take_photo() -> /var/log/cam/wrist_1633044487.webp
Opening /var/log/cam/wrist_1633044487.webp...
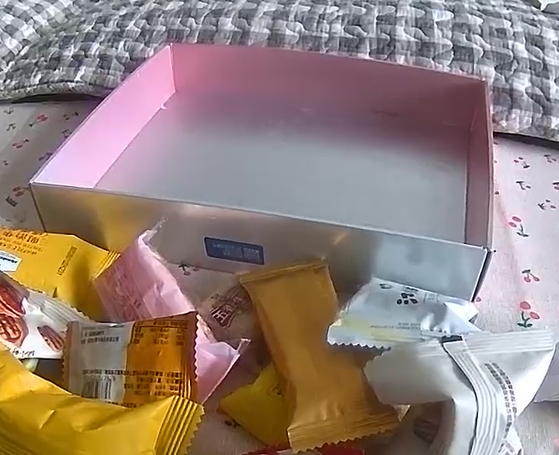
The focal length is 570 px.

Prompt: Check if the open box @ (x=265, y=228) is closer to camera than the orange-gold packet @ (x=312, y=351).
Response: No.

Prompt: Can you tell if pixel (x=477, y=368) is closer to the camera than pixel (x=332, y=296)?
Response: Yes.

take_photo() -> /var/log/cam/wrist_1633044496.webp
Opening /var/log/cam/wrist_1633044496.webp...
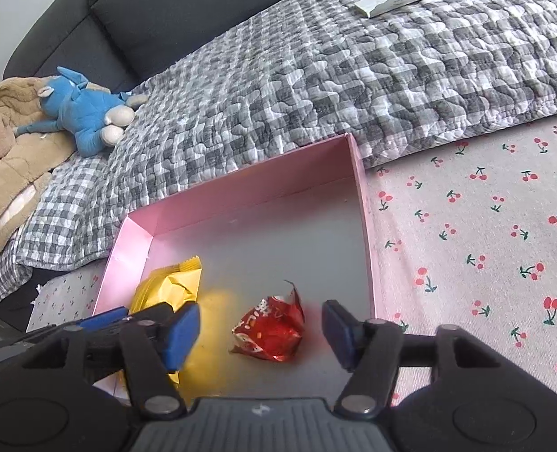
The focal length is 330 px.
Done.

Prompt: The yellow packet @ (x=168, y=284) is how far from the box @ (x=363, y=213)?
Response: 15.8 cm.

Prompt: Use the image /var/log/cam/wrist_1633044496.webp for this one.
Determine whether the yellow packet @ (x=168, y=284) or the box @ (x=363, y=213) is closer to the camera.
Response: The box.

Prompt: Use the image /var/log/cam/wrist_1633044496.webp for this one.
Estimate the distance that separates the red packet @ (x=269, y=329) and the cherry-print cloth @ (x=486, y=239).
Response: 15.6 cm.

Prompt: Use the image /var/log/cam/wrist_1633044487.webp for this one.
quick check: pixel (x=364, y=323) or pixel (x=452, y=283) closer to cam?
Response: Pixel (x=364, y=323).

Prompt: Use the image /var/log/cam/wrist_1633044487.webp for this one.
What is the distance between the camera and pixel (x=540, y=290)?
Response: 29.5 cm.

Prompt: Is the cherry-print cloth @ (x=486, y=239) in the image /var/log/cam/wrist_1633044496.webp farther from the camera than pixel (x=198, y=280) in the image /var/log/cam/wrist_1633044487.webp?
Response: No.

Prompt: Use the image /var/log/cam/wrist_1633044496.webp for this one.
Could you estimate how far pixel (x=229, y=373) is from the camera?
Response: 22.2 cm.

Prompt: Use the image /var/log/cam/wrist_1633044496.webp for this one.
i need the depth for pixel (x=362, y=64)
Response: 26.6 cm.

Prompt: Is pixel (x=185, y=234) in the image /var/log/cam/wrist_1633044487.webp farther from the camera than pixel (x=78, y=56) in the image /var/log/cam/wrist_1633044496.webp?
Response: No.

